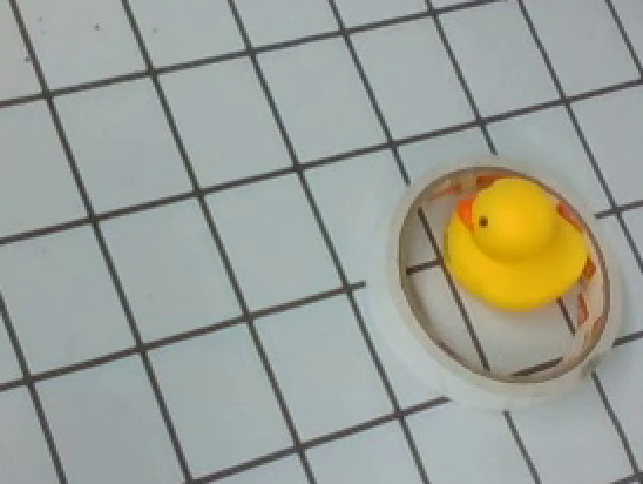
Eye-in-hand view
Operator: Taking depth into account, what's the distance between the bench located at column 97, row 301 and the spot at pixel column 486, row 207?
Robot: 5.3 in
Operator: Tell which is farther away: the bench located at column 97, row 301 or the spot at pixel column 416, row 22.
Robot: The spot at pixel column 416, row 22
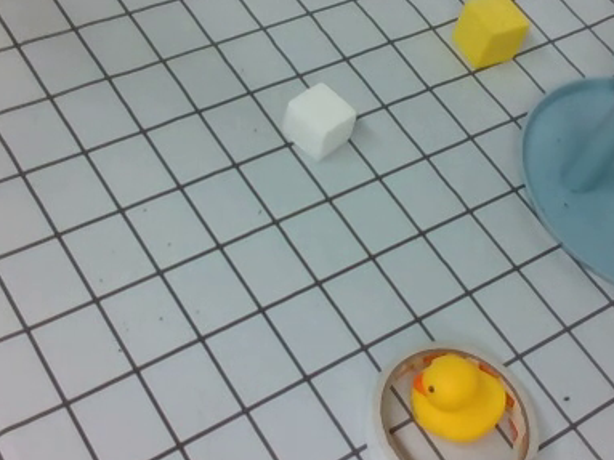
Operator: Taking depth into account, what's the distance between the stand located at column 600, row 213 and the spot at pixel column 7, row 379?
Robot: 14.8 in
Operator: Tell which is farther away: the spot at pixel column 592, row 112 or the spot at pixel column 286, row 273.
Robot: The spot at pixel column 592, row 112
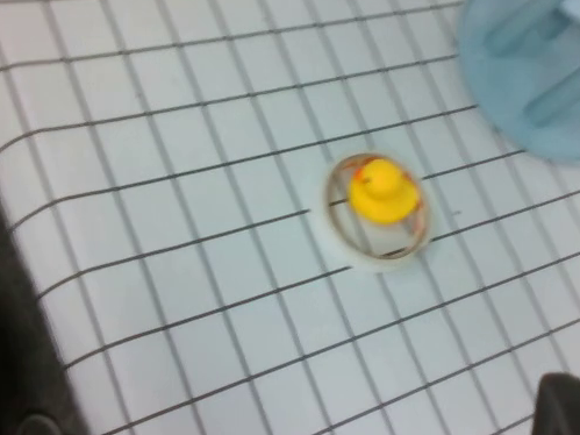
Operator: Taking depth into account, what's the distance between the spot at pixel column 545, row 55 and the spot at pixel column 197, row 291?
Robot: 15.1 in
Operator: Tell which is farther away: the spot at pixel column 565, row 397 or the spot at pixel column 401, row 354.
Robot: The spot at pixel column 401, row 354
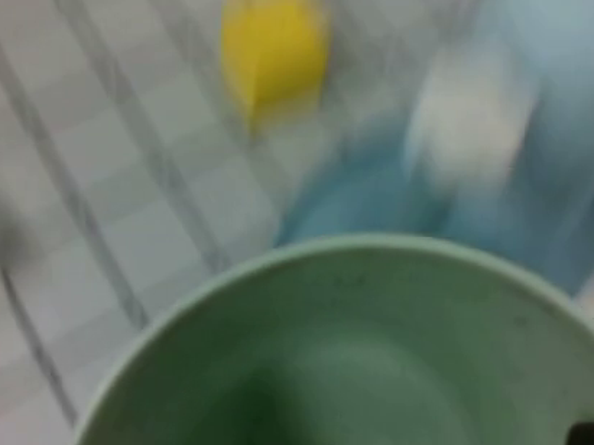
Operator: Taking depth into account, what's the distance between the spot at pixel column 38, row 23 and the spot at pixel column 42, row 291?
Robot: 5.1 in
